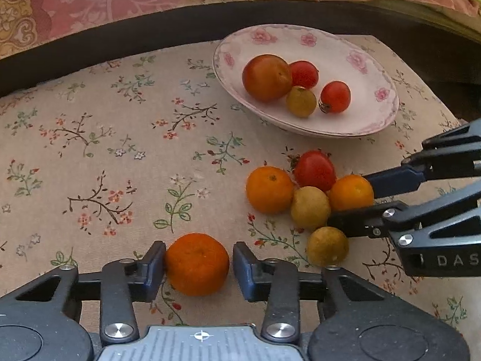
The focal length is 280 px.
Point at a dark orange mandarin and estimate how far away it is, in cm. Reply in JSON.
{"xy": [197, 265], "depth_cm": 13.1}
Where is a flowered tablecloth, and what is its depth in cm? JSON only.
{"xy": [92, 165], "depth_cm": 20.9}
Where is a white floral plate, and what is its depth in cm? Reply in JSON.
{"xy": [371, 85], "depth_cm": 22.9}
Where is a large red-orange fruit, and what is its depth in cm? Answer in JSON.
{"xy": [266, 77], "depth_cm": 20.4}
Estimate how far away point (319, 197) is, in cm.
16.1
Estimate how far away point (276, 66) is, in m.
0.20
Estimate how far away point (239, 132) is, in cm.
22.3
